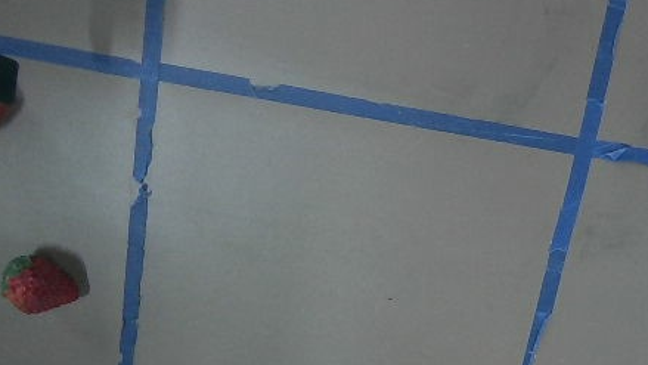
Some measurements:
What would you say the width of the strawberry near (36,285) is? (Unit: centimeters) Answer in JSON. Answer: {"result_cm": 3.5}
